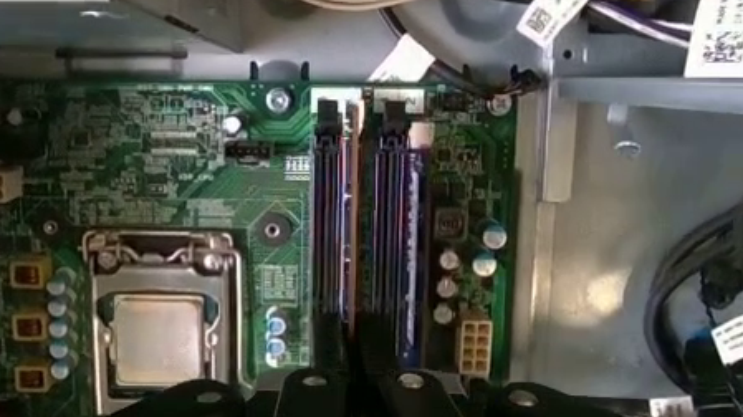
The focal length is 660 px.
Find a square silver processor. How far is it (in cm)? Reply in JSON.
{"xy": [158, 330], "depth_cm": 22.0}
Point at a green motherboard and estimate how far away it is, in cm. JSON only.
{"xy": [33, 255], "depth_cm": 22.1}
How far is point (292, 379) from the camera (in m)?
0.125
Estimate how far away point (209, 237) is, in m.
0.218
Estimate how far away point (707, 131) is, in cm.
23.2
